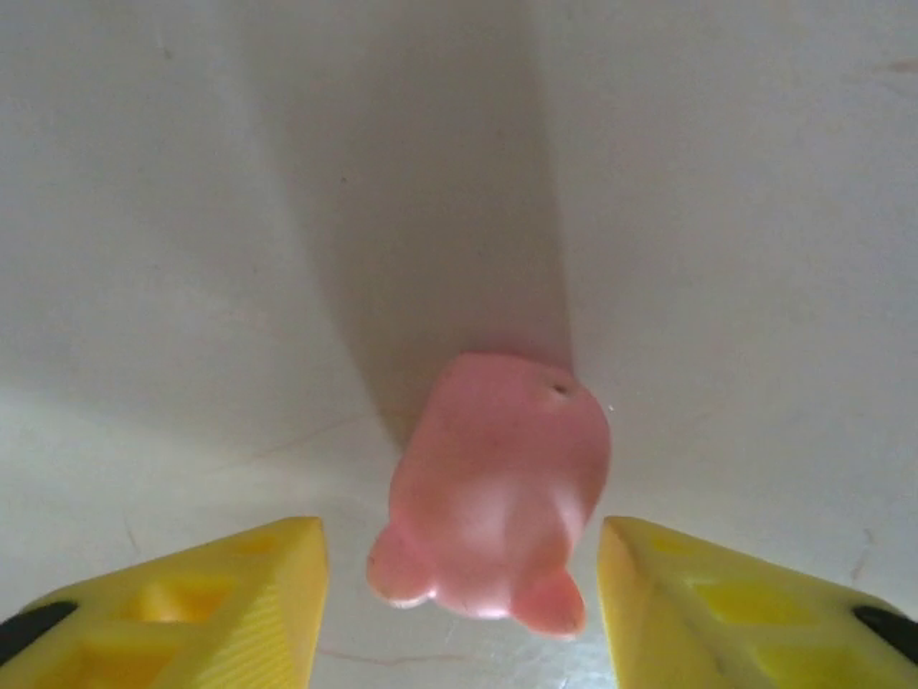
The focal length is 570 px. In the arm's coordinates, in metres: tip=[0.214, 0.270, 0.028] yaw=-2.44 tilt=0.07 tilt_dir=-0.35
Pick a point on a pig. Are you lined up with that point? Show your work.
Pig: at (488, 488)
Going straight down, the gripper lands at: (464, 546)
Offset right in the picture ≈ 0.004 m
Offset up in the picture ≈ 0.017 m
Picture right, in the arm's axes = (cos(yaw), sin(yaw)) = (cos(-2.44), sin(-2.44)) = (-0.764, -0.645)
Picture up, in the arm's axes = (-sin(yaw), cos(yaw)) = (0.645, -0.764)
Move = offset right × picture right + offset up × picture up = 0.004 × (-0.764, -0.645) + 0.017 × (0.645, -0.764) = (0.008, -0.016) m
Goal = tip + move = (0.214, 0.270) + (0.008, -0.016) = (0.222, 0.254) m
Distance to move = √(0.008² + (-0.016)²) = 0.018 m
Lined up (within 0.02 m)? 0.018 < 0.02, so yes
